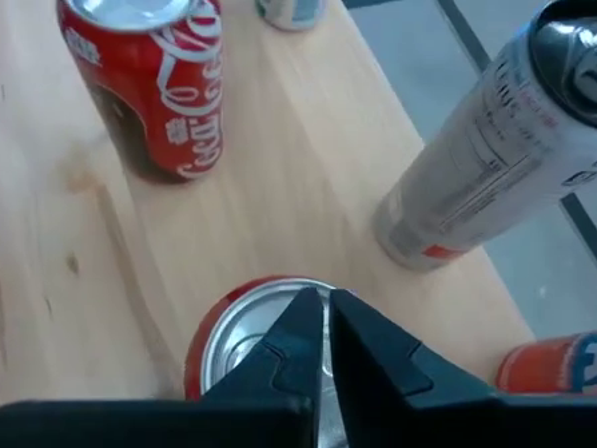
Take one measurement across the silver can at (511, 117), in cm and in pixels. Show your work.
Actual size ≈ 5.4 cm
Endpoints: (483, 71), (561, 199)
Apparent size = √((561 − 483)² + (199 − 71)²) = 150 px
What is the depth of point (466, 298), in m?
0.266
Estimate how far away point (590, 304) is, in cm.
139.4
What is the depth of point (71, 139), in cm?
42.8
